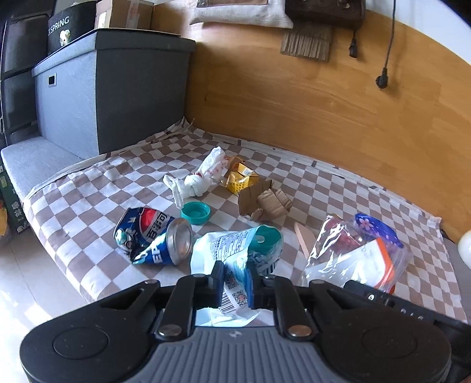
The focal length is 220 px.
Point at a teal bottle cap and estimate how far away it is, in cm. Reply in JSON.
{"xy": [197, 211], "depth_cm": 38.5}
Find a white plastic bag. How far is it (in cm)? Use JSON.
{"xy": [210, 172], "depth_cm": 43.8}
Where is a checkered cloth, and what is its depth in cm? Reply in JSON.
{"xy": [74, 213], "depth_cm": 32.5}
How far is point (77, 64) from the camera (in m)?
0.36
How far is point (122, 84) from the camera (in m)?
0.43
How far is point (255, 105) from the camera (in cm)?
60.6
